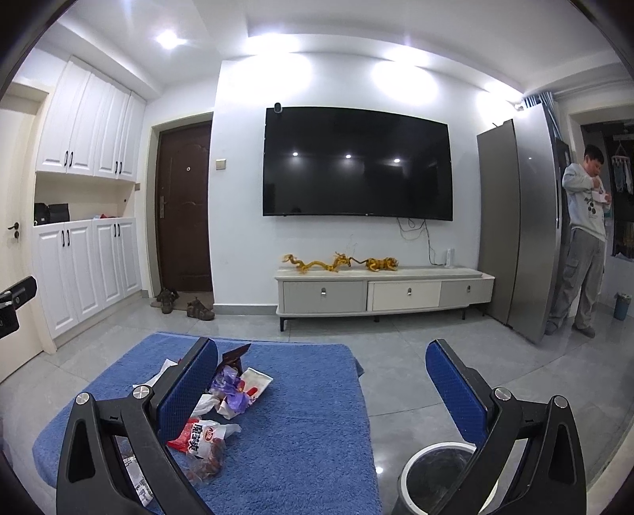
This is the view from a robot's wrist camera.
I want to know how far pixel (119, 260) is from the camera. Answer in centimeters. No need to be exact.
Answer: About 190 centimeters.
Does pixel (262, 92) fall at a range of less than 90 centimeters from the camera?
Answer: No.
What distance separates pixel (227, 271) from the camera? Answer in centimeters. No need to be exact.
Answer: About 192 centimeters.
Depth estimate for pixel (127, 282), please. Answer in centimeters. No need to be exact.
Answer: About 204 centimeters.
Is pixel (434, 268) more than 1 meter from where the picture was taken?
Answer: Yes.
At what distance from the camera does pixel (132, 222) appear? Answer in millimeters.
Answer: About 2091 millimeters.
